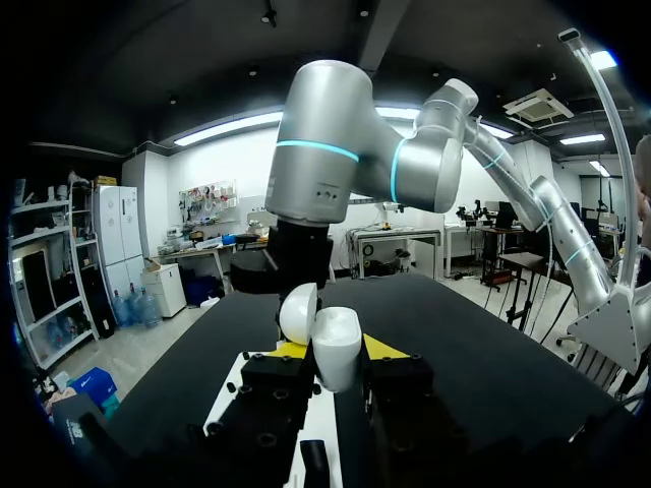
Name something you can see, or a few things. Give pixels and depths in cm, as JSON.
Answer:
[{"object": "earbud case", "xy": [336, 357], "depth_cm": 10.9}, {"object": "lid", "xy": [297, 310], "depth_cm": 11.5}]

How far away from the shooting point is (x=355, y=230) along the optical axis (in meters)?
2.707

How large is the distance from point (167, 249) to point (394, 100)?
4.004 metres

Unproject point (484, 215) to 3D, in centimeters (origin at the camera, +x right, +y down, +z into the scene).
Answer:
(222.3, -63.5, 273.4)

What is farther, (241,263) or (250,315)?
(250,315)

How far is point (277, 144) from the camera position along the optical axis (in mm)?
201

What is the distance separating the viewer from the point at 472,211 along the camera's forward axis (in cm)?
267.5

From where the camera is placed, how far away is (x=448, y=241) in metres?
2.806

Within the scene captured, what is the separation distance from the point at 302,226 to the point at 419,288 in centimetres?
47.2

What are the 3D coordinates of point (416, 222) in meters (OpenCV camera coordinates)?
(1.122, -0.502, 3.012)

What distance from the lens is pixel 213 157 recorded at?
2.786 meters

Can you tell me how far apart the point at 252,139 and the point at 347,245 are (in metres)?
2.253

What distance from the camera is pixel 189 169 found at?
2.767 meters

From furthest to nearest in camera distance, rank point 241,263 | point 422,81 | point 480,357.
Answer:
point 422,81 → point 480,357 → point 241,263

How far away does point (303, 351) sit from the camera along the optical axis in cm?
10.7

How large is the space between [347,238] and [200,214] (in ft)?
7.773

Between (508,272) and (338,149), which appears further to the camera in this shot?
(508,272)

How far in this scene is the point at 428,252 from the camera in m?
2.824
